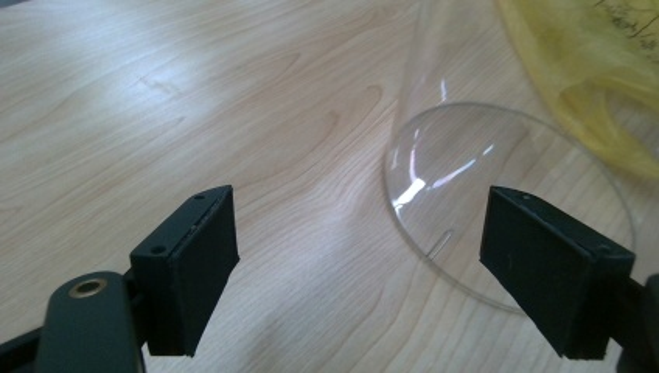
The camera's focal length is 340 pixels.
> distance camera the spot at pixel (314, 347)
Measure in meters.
0.138 meters
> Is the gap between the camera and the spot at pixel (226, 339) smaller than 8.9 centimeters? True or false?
false
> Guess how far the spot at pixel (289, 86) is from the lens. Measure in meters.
0.226 meters
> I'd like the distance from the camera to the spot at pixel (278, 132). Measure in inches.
8.0 inches
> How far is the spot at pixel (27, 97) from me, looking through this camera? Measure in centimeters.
20.4 centimeters
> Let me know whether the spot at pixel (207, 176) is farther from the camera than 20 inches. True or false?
false
